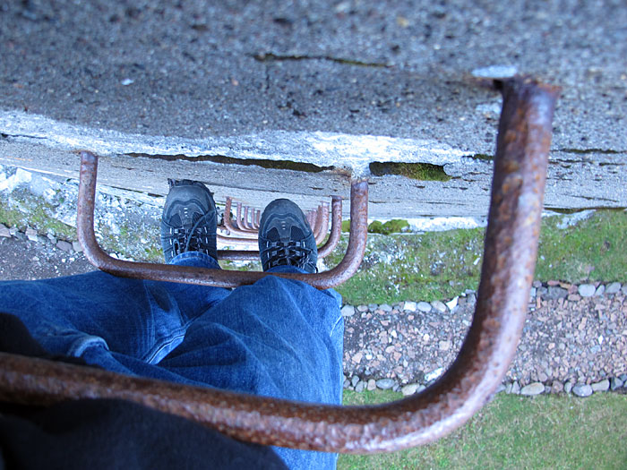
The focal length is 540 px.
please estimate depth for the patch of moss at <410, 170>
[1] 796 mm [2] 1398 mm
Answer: 1
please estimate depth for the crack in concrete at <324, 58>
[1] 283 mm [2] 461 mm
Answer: 2
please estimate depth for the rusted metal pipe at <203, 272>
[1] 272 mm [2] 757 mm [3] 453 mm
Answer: 2
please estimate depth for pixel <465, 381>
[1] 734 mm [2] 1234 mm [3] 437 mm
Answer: 3
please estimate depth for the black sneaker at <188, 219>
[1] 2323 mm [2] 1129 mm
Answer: 2
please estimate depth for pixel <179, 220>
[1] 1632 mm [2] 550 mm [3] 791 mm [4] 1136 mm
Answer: 4
